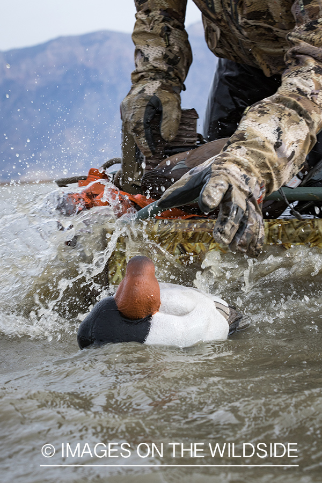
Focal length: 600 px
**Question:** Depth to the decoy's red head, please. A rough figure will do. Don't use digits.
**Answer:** Four feet

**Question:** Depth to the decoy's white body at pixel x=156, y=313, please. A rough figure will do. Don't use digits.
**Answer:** Four feet

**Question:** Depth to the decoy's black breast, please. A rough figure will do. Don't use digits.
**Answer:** Four feet

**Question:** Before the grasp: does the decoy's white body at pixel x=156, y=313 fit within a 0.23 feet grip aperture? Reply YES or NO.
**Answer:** NO

